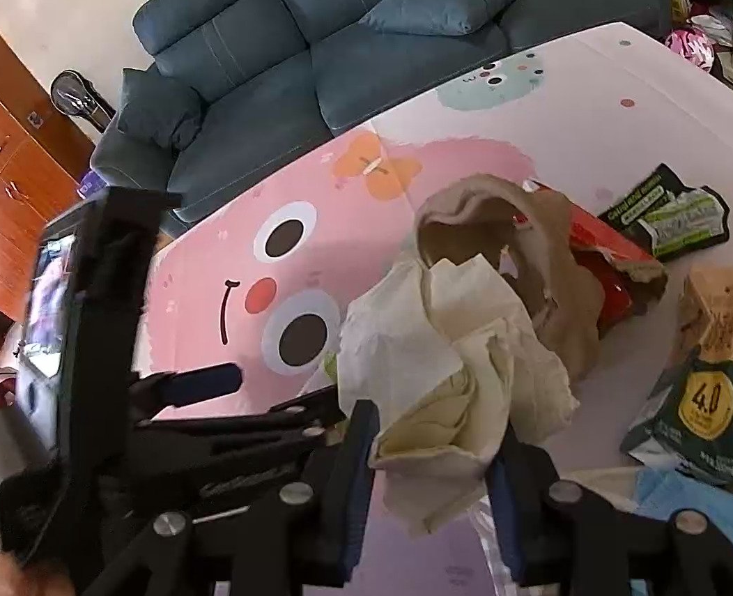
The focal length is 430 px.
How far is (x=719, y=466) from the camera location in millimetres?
117

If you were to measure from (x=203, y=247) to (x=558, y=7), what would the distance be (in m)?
1.170

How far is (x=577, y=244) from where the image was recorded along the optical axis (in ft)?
0.598

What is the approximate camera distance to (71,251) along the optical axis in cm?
11.0

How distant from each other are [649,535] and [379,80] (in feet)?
3.897

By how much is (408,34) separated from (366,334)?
1.212 m

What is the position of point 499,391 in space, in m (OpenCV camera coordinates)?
(0.034, 0.025, 0.106)

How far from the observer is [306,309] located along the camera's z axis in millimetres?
312

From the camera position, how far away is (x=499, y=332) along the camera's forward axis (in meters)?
0.119

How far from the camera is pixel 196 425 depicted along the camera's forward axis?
5.91 inches

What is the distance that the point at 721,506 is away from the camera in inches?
4.01

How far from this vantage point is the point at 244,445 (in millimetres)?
141

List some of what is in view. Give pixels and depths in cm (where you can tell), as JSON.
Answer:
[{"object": "dark carton", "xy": [699, 413], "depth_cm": 13.4}, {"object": "dark teal sofa", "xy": [371, 2]}, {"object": "blue face mask", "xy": [696, 495], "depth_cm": 10.7}, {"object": "brown paper bag", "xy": [727, 316], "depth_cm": 14.5}]

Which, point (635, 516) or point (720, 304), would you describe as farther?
point (720, 304)

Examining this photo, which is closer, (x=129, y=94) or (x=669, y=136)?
(x=669, y=136)

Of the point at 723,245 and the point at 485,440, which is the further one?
the point at 723,245

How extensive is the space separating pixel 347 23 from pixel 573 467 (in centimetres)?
166.3

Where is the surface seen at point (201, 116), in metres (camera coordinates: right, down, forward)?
(-0.644, -0.676, 1.424)
